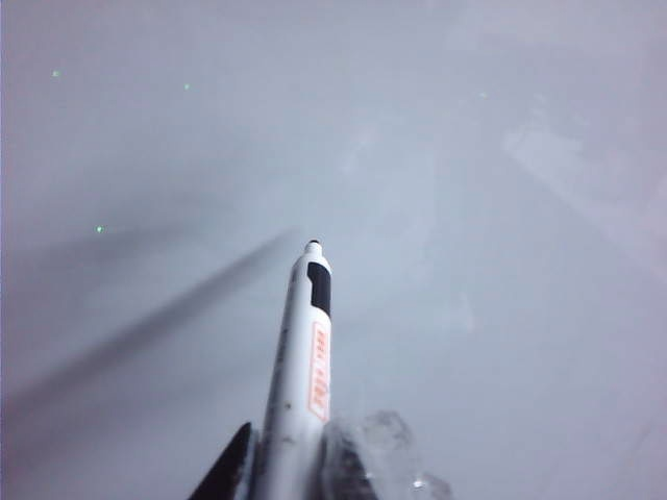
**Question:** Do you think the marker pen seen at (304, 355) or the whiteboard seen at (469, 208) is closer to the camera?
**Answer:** the marker pen

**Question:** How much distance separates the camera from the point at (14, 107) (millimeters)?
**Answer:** approximately 231 mm

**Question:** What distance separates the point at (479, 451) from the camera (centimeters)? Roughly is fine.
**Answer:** approximately 30 cm

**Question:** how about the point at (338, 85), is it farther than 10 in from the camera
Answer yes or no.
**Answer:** no

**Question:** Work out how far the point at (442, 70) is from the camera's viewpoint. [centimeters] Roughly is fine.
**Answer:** approximately 21 cm

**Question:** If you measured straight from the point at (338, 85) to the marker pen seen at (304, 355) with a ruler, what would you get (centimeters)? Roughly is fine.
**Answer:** approximately 14 cm

